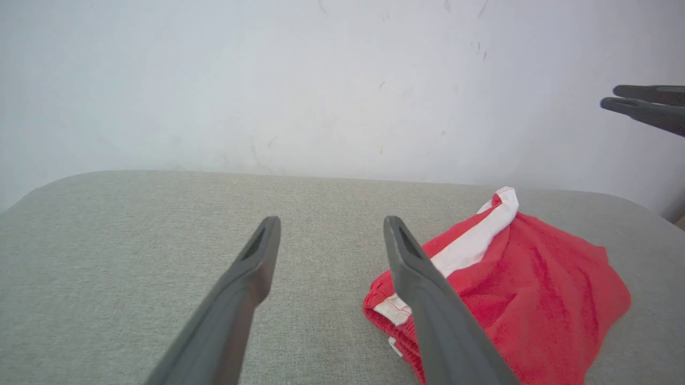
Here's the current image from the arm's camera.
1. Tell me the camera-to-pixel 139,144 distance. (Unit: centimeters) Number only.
51
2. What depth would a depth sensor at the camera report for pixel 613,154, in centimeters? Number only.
63
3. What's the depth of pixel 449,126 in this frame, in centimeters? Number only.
55
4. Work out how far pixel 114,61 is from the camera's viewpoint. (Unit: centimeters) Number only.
42
